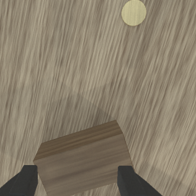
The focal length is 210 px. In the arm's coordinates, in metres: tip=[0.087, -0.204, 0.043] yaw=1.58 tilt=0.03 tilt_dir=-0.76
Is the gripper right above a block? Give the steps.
Block: at (82, 160)
Going straight down, the gripper lands at: (78, 154)
Gap right in the image ≈ 0.003 m
Gap up in the image ≈ -0.004 m
Image right, in the arm's axes = (cos(yaw), sin(yaw)) = (cos(1.58), sin(1.58)) = (-0.009, 1.000)
Image up, in the arm's axes = (-sin(yaw), cos(yaw)) = (-1.000, -0.009)
Move = gap right × image right + gap up × image up = 0.003 × (-0.009, 1.000) + (-0.004) × (-1.000, -0.009) = (0.004, 0.003) m
Target = tip + move = (0.087, -0.204) + (0.004, 0.003) = (0.091, -0.201) m
Distance to move = √(0.004² + 0.003²) = 0.005 m
Lined up (within 0.02 m)? 0.005 < 0.02, so yes
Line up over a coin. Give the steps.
Coin: at (133, 12)
Going straight down, the gripper lands at: (78, 154)
Gap right in the image ≈ 0.040 m
Gap up in the image ≈ 0.102 m
Image right, in the arm's axes = (cos(yaw), sin(yaw)) = (cos(1.58), sin(1.58)) = (-0.009, 1.000)
Image up, in the arm's axes = (-sin(yaw), cos(yaw)) = (-1.000, -0.009)
Move = gap right × image right + gap up × image up = 0.040 × (-0.009, 1.000) + 0.102 × (-1.000, -0.009) = (-0.102, 0.039) m
Target = tip + move = (0.087, -0.204) + (-0.102, 0.039) = (-0.015, -0.165) m
Distance to move = √((-0.102)² + 0.039²) = 0.109 m
Already lined up (within 0.02 m)? 0.109 ≥ 0.02, so no
